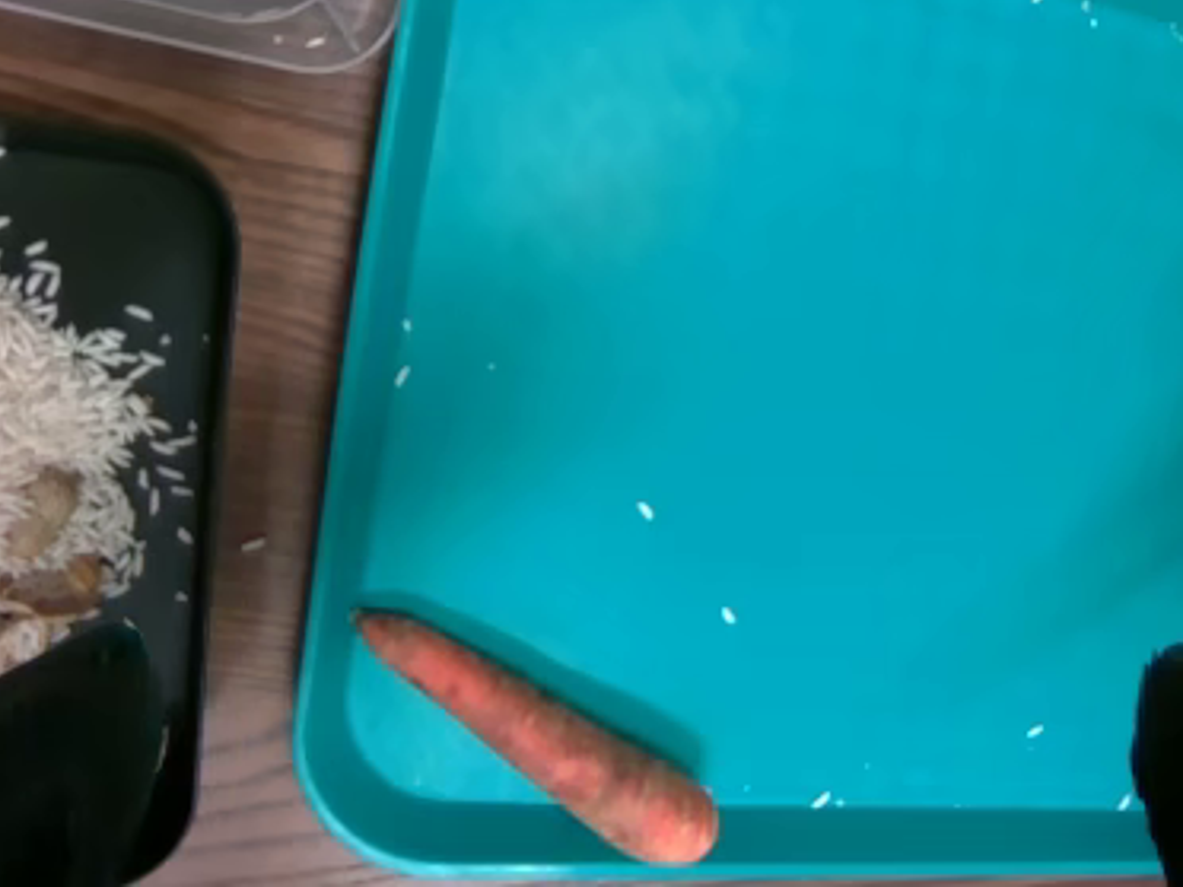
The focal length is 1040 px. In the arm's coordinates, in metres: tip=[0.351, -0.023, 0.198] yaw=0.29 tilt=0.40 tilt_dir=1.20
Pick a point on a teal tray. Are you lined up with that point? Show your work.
Teal tray: pixel (898, 205)
Where the gripper would land: (466, 337)
Error right in the image ≈ 0.131 m
Error up in the image ≈ 0.038 m
Image right, in the arm's axes = (cos(yaw), sin(yaw)) = (cos(0.29), sin(0.29)) = (0.958, 0.286)
Image up, in the arm's axes = (-sin(yaw), cos(yaw)) = (-0.286, 0.958)
Move = error right · image right + error up · image up = 0.131 · (0.958, 0.286) + 0.038 · (-0.286, 0.958) = (0.115, 0.074) m
Goal = tip + move = (0.351, -0.023) + (0.115, 0.074) = (0.466, 0.051) m
Distance to move = √(0.115² + 0.074²) = 0.137 m
Lined up (within 0.02 m)? 0.137 ≥ 0.02, so no
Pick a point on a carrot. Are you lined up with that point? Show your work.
Carrot: pixel (631, 796)
Where the gripper would land: (466, 337)
Error right in the image ≈ 0.043 m
Error up in the image ≈ -0.132 m
Image right, in the arm's axes = (cos(yaw), sin(yaw)) = (cos(0.29), sin(0.29)) = (0.958, 0.286)
Image up, in the arm's axes = (-sin(yaw), cos(yaw)) = (-0.286, 0.958)
Move = error right · image right + error up · image up = 0.043 · (0.958, 0.286) + (-0.132) · (-0.286, 0.958) = (0.079, -0.114) m
Goal = tip + move = (0.351, -0.023) + (0.079, -0.114) = (0.430, -0.137) m
Distance to move = √(0.079² + (-0.114)²) = 0.139 m
Lined up (within 0.02 m)? 0.139 ≥ 0.02, so no
